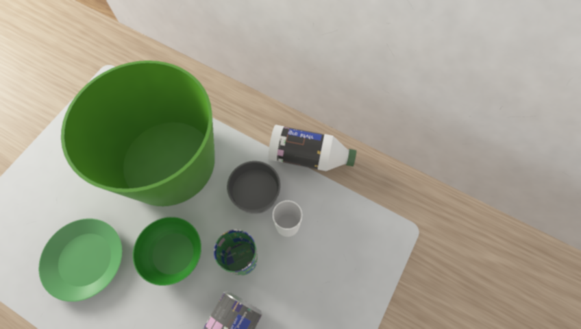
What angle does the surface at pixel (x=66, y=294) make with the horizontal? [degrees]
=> 31 deg
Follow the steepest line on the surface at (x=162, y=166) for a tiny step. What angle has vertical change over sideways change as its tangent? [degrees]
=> 0 deg
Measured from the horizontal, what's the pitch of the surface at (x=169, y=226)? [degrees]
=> 54 deg
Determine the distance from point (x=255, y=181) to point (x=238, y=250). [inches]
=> 5 inches
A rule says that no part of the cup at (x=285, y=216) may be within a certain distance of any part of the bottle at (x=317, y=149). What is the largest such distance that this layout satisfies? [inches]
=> 3 inches
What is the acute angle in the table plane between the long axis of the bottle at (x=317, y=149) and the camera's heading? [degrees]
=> 78 deg
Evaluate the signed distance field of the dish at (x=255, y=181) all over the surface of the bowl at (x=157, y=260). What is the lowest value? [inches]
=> 3 inches
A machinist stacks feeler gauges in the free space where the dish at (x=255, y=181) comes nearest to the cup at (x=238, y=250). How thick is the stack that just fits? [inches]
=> 2 inches
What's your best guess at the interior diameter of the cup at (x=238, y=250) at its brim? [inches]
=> 2 inches
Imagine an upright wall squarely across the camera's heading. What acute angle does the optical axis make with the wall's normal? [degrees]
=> 67 deg
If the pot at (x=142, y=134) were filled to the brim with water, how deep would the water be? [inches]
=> 6 inches
